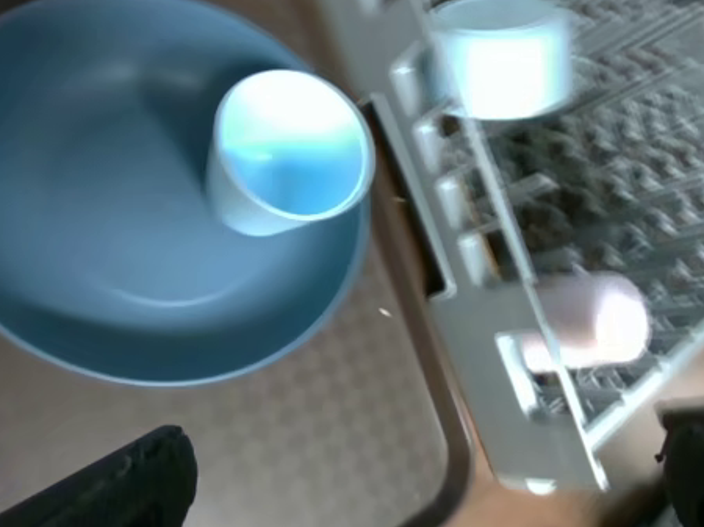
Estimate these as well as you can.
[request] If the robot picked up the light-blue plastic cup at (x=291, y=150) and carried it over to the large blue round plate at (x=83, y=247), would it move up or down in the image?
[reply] down
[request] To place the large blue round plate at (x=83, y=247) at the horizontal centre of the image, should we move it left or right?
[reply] right
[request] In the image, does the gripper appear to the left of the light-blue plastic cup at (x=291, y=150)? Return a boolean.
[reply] false
